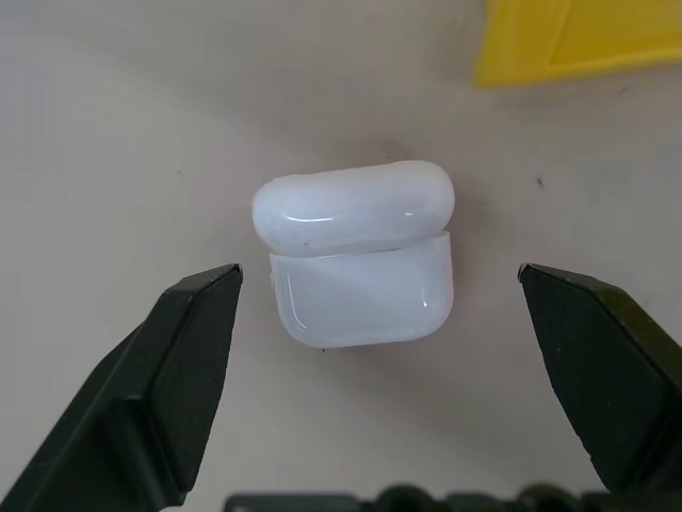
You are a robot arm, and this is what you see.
> What's the 3D distance the white case at (357,255) to the spot at pixel (622,416)?
roughly 65 millimeters
> What's the spatial distance between the spot at pixel (223,274) and the spot at pixel (307,294)?
roughly 27 millimeters
> distance from the spot at pixel (533,166) to the spot at pixel (233,291)?
roughly 88 millimeters
> please estimate depth for the spot at pixel (645,50)
roughly 90 millimeters
> Estimate the camera's range to the white case at (357,255).
roughly 110 millimeters
> Depth of the spot at pixel (518,136) from the viewer?
roughly 115 millimeters
> Let me know the depth of the spot at pixel (233,291).
roughly 99 millimeters
